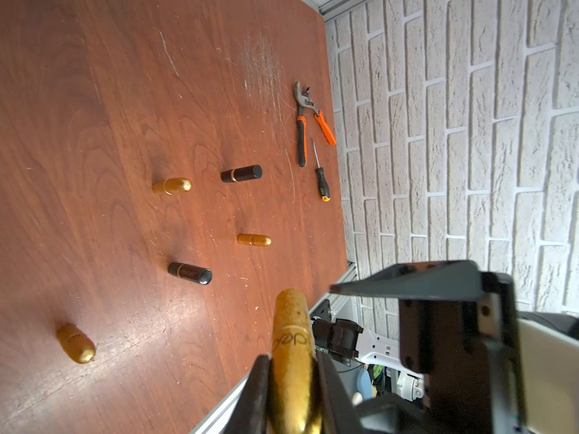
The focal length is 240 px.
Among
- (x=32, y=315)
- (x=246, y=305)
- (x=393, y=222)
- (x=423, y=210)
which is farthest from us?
(x=393, y=222)

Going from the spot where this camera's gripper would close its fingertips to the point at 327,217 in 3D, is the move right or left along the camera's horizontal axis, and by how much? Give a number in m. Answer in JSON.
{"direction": "right", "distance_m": 0.109}

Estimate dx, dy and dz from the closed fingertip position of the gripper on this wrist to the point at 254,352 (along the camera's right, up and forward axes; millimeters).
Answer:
(-72, -202, 390)

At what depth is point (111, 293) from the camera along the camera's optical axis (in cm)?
30.0

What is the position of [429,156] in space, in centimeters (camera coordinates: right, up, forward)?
(37.7, 15.1, 65.0)

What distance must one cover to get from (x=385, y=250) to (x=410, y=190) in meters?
0.202

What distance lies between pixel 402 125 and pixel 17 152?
738 mm

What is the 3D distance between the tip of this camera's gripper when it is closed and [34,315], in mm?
306

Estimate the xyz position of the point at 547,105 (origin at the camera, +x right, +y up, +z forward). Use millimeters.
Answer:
(533, 215, 495)

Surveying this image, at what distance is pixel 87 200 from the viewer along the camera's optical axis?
0.923ft

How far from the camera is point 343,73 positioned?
733mm

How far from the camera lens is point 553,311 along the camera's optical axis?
56.7cm

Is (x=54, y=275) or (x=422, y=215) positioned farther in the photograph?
(x=422, y=215)

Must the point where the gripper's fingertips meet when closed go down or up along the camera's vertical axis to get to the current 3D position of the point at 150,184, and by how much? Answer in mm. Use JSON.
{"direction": "up", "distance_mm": 93}

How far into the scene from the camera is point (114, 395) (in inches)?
11.91

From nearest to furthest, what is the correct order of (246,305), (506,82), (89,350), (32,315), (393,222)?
(89,350) → (32,315) → (246,305) → (506,82) → (393,222)

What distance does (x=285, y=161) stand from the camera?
1.820 ft

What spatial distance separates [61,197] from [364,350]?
561 millimetres

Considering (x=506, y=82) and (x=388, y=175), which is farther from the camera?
(x=388, y=175)

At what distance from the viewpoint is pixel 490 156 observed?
57.1 centimetres

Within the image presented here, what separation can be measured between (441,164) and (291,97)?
1.391 feet

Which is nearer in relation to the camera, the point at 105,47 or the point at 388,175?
the point at 105,47

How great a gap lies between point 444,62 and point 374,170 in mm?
292

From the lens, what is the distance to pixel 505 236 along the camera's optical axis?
23.25 inches

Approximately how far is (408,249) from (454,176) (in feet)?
0.780

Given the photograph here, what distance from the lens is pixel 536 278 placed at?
57.3 cm

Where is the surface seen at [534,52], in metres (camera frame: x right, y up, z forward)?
(0.497, 0.312, 0.491)
